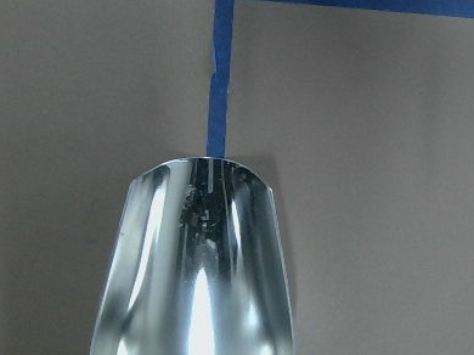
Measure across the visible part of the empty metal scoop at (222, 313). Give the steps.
Physical span ~ 9.6 cm
Endpoints: (99, 313), (291, 313)
Span in the image = 291 - 99 = 192 px
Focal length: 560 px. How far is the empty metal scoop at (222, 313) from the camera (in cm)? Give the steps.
Distance from the camera = focal length * physical span / span in the image = 560 * 9.6 / 192 = 28.0 cm
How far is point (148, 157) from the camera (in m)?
0.30
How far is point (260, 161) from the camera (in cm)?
30.3
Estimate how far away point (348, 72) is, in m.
0.30
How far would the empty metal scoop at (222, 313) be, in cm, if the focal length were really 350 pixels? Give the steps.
Distance from the camera = focal length * physical span / span in the image = 350 * 9.6 / 192 = 17.5 cm
